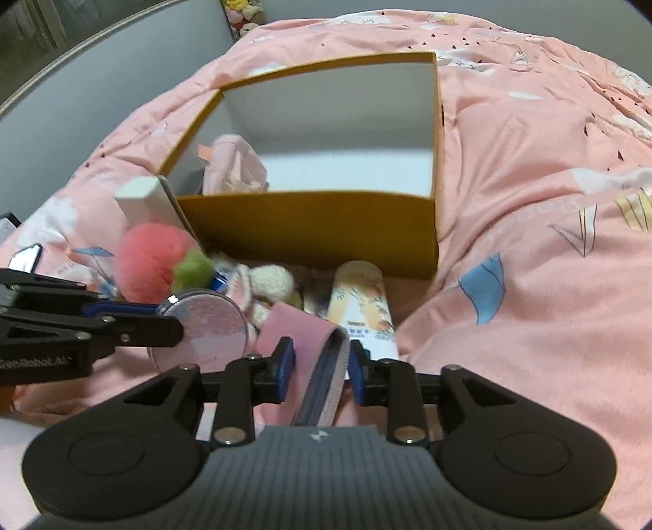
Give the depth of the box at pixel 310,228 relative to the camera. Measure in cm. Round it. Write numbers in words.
twenty-four centimetres

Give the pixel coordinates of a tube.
361,302

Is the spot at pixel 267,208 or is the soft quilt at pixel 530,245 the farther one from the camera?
the spot at pixel 267,208

